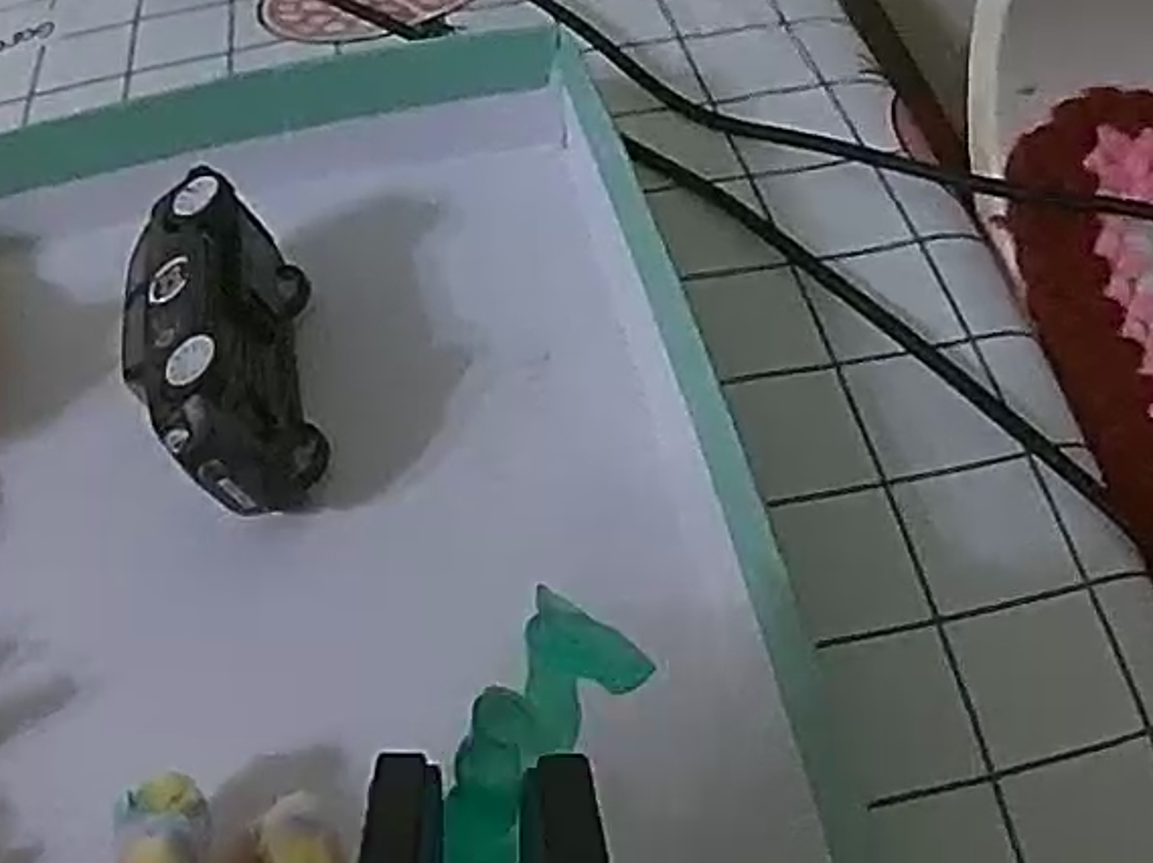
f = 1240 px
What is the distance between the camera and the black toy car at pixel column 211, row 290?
21.6 centimeters.

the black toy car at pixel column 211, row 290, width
3.2 centimeters.

